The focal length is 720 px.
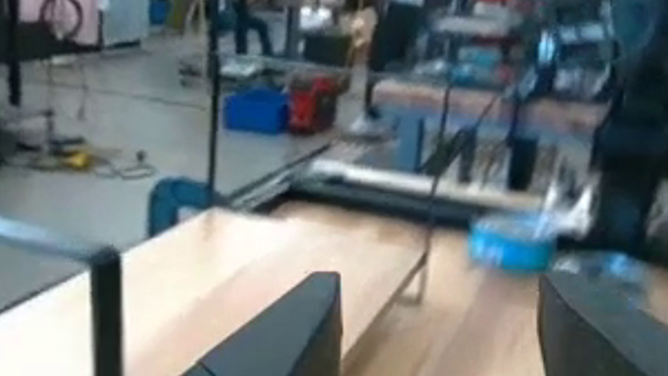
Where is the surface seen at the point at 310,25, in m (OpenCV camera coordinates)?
(-0.147, -1.074, 4.789)

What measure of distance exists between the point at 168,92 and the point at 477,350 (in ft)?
16.23

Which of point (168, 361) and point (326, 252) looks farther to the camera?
point (326, 252)

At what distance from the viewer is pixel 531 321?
57.6cm

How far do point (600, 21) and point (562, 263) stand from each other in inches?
8.50

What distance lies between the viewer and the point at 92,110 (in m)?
5.06

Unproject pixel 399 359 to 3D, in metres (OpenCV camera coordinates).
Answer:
(0.047, 0.120, 0.505)

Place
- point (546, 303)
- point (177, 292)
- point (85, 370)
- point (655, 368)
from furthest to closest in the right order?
point (177, 292) > point (85, 370) > point (546, 303) > point (655, 368)

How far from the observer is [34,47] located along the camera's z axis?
4.66 m

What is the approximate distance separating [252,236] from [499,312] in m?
0.21

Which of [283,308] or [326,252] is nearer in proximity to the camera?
[283,308]

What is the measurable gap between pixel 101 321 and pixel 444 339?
37.7cm

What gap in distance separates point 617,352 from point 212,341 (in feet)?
1.21

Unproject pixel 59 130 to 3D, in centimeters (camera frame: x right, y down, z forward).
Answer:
(-166.9, -35.4, 451.3)

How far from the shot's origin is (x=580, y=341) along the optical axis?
87mm

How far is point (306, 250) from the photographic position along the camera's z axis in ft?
1.88

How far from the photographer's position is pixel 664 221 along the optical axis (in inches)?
29.16

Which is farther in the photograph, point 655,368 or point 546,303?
point 546,303

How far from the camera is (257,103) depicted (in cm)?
496.7

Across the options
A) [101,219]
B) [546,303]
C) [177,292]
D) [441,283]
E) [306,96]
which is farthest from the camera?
[306,96]

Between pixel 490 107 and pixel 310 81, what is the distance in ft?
10.12

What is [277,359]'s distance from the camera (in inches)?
2.98

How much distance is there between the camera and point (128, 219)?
10.548 feet
